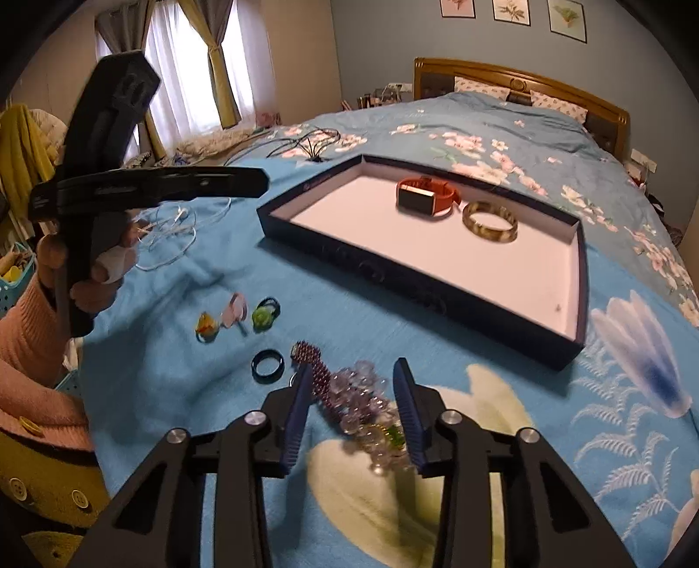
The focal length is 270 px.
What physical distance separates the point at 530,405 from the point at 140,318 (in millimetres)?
327

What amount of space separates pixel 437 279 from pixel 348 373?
0.079 m

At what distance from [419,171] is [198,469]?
0.351 m

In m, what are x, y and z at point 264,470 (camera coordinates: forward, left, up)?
(0.063, 0.025, -0.048)

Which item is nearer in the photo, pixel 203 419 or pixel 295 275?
pixel 203 419

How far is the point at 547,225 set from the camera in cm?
23.1

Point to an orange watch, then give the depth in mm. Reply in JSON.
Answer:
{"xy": [426, 196], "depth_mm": 250}

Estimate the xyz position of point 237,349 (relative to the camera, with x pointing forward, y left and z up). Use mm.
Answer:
(176, 80, -33)

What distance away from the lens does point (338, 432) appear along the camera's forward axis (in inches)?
5.26

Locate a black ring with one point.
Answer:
[268, 365]

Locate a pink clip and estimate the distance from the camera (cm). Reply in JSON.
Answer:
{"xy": [236, 314], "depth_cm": 19.8}

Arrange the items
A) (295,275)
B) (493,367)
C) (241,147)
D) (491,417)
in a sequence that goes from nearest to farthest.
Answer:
1. (491,417)
2. (493,367)
3. (295,275)
4. (241,147)

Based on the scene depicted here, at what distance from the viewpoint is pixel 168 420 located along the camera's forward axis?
0.138 metres

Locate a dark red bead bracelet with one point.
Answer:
(313, 363)

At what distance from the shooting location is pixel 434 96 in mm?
1659

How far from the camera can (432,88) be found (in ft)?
5.336

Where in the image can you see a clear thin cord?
[167, 232]

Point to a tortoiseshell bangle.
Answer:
(490, 221)

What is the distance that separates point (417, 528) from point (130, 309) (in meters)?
0.311

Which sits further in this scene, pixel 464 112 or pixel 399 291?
pixel 464 112

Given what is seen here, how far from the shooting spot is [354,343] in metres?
0.172

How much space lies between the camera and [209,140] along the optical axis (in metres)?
1.711

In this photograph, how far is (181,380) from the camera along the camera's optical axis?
16.0 centimetres
